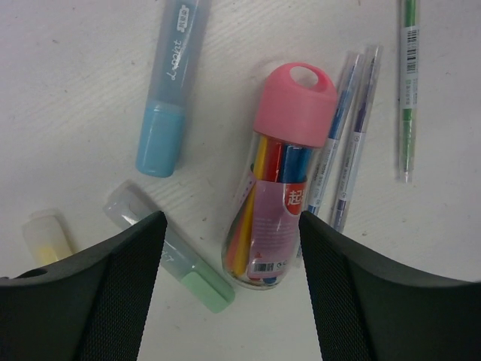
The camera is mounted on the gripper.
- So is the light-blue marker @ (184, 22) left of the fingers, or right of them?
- left
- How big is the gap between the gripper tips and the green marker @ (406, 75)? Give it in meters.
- approx. 0.150 m
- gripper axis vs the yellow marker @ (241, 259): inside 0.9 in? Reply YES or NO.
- NO
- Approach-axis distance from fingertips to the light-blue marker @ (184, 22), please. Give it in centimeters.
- approx. 8.9 cm
